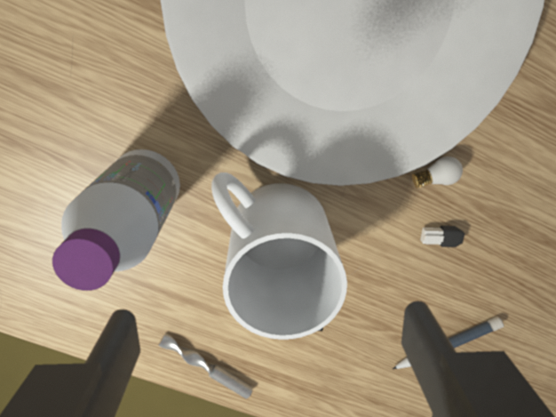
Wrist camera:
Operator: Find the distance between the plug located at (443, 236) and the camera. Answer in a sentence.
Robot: That's 35.0 cm.
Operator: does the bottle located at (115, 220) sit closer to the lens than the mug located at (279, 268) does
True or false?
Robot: True.
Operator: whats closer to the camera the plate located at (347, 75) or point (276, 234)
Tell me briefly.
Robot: Going with point (276, 234).
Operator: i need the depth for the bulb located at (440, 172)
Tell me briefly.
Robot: About 32.2 cm.
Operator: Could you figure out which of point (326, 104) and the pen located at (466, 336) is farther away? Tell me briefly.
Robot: the pen located at (466, 336)
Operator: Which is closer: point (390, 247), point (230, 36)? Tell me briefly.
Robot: Should be point (230, 36).
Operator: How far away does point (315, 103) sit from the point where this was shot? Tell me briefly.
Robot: Estimated at 31.3 cm.
